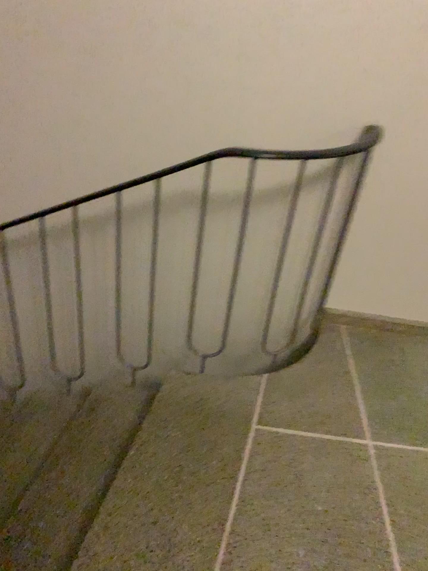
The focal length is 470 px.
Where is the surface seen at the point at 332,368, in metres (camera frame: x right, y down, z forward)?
(0.52, 0.38, 2.05)

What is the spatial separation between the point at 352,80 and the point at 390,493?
4.65ft

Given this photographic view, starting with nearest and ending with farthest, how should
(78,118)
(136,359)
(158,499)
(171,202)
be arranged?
(158,499)
(78,118)
(171,202)
(136,359)

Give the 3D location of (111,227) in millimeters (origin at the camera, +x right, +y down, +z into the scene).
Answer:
(-459, -234, 2135)

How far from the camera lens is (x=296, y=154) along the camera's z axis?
1.85 meters

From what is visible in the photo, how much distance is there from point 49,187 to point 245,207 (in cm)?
88

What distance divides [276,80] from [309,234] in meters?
0.65

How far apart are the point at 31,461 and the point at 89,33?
1586 millimetres

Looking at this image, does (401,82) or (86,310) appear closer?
(401,82)

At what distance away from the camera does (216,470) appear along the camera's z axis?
1.51 m

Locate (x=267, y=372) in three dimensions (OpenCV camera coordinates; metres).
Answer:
(0.23, 0.39, 1.97)

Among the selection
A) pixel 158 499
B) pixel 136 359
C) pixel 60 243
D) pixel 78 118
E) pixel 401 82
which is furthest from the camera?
pixel 136 359

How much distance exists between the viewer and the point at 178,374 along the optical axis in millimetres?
1851

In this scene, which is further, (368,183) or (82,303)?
(82,303)

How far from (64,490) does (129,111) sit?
1400 mm

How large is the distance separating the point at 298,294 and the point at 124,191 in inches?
36.5

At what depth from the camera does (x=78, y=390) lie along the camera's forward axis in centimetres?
219

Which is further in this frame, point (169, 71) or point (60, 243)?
point (60, 243)

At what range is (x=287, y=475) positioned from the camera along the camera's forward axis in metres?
1.54

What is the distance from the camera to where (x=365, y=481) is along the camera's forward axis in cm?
155

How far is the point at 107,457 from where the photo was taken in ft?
5.46

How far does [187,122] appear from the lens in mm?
1845

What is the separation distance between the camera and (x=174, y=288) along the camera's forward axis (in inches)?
89.1
